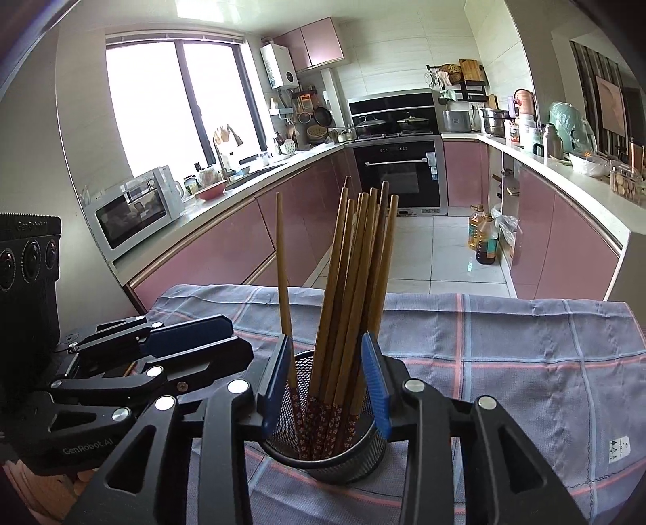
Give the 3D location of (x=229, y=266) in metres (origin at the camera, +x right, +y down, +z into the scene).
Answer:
(-0.403, -0.055, 1.000)

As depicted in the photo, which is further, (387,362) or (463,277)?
(463,277)

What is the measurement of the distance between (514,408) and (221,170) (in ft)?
6.002

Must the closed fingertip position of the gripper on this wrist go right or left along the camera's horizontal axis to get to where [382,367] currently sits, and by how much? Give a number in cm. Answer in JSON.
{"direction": "right", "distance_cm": 2.1}

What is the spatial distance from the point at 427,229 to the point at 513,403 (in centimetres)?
206.1

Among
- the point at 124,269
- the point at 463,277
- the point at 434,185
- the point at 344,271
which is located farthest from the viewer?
the point at 434,185

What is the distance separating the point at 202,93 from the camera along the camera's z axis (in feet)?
4.539

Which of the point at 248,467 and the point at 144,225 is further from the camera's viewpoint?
the point at 144,225

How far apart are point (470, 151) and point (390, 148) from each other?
728 millimetres

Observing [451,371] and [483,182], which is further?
[483,182]

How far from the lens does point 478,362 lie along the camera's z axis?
217 millimetres

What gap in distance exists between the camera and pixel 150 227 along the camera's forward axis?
2.617ft

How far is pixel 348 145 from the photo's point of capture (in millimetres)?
2074

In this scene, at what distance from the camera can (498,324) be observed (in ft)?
0.797

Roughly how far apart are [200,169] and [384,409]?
5.612 ft

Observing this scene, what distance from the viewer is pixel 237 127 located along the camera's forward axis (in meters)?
1.814

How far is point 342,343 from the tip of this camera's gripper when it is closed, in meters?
0.030

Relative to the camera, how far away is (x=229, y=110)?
1.692 metres

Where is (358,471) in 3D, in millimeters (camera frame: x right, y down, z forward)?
(28, 154, 154)

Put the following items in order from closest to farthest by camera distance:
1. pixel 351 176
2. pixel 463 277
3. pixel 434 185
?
1. pixel 463 277
2. pixel 434 185
3. pixel 351 176

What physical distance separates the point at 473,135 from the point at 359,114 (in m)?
1.208

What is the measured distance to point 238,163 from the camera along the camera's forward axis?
160.3 cm

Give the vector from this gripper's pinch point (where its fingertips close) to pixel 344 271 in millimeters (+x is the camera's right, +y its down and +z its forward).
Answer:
(11, -42, 28)

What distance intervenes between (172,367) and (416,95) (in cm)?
275.1

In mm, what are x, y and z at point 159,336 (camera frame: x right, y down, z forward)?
(-94, 32, 116)

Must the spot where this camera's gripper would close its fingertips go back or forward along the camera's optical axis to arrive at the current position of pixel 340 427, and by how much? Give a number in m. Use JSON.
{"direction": "forward", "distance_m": 0.028}

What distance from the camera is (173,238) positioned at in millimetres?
748
